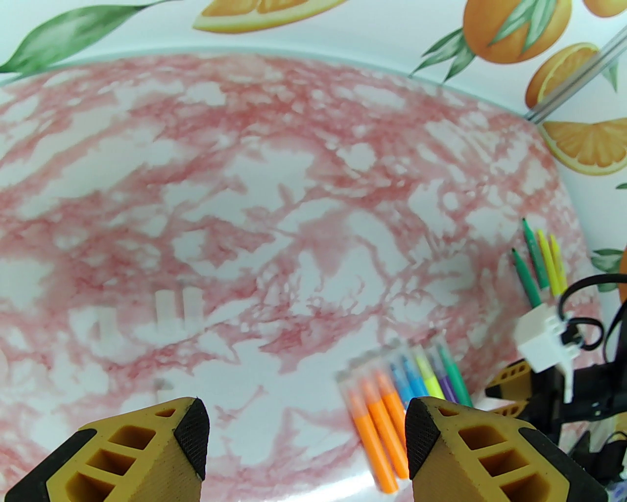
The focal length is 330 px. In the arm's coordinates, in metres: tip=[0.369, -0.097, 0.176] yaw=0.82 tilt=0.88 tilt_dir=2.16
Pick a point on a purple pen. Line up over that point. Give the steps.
Purple pen: at (432, 353)
Going straight down, the gripper lands at: (228, 387)
Error right in the picture ≈ 0.193 m
Error up in the picture ≈ 0.027 m
Picture right, in the arm's axes = (cos(yaw), sin(yaw)) = (cos(0.82), sin(0.82)) = (0.682, 0.731)
Picture up, in the arm's axes = (-sin(yaw), cos(yaw)) = (-0.731, 0.682)
Move = error right × picture right + error up × picture up = 0.193 × (0.682, 0.731) + 0.027 × (-0.731, 0.682) = (0.112, 0.159) m
New position = tip + move = (0.369, -0.097) + (0.112, 0.159) = (0.481, 0.062) m
Distance to move = √(0.112² + 0.159²) = 0.194 m
Lined up before the move (within 0.02 m)? 0.194 ≥ 0.02, so no
